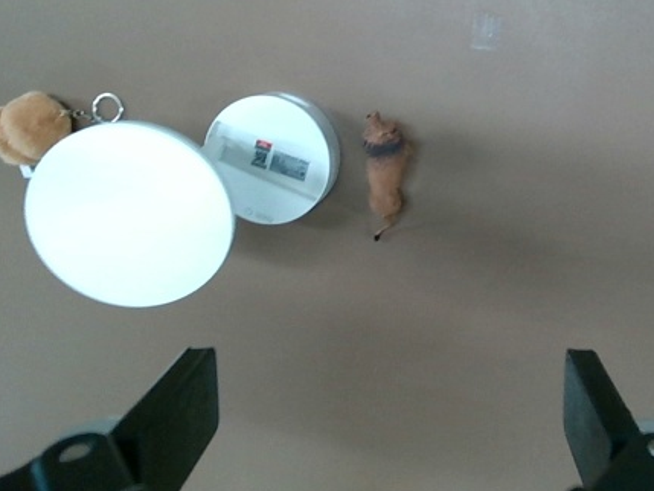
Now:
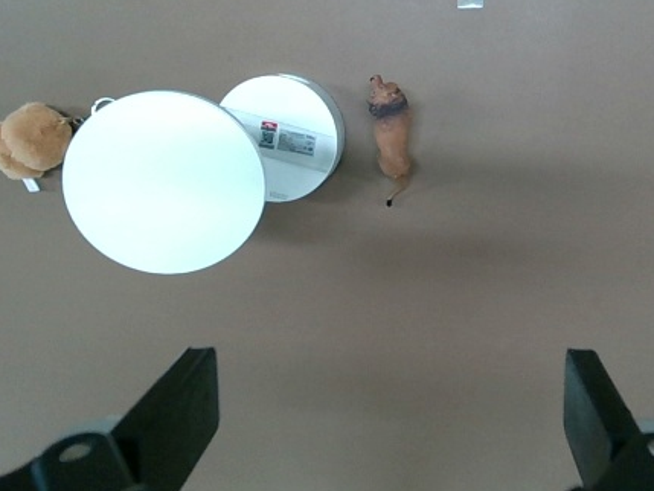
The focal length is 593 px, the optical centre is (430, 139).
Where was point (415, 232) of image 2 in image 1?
[401, 269]
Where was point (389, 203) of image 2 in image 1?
[377, 238]
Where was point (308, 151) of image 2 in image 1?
[300, 176]
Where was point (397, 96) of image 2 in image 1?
[393, 137]
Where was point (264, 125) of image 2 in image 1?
[258, 144]
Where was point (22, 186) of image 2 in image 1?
[17, 172]
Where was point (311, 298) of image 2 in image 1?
[289, 320]
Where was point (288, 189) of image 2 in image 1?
[275, 213]
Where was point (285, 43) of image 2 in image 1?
[291, 62]
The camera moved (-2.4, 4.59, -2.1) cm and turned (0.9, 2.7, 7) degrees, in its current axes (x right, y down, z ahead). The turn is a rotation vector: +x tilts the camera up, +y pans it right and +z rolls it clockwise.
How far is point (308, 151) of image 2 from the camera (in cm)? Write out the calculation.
Match in image 1: (300, 176)
Lens distortion: small
Without the rotation = (300, 176) rotated by (-0.9, -2.7, -7) degrees = (276, 203)
Shift in y = 203 - 151 = 52 px
Pixels from centre = 203 - 139 = 64 px
Depth = (focal length * move down - pixels from centre * move ahead) / shift = (593 * 4.59 - 64 * (-2.1)) / 52 = (2721.87 - (-134.4)) / 52 = 2856.27 / 52 = 54.9 cm
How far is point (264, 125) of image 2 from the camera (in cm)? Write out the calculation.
Match in image 1: (258, 144)
Lens distortion: small
Without the rotation = (258, 144) rotated by (-0.9, -2.7, -7) degrees = (230, 176)
Shift in y = 176 - 125 = 51 px
Pixels from centre = 176 - 139 = 37 px
Depth = (focal length * move down - pixels from centre * move ahead) / shift = (593 * 4.59 - 37 * (-2.1)) / 51 = (2721.87 - (-77.7)) / 51 = 2799.57 / 51 = 54.9 cm
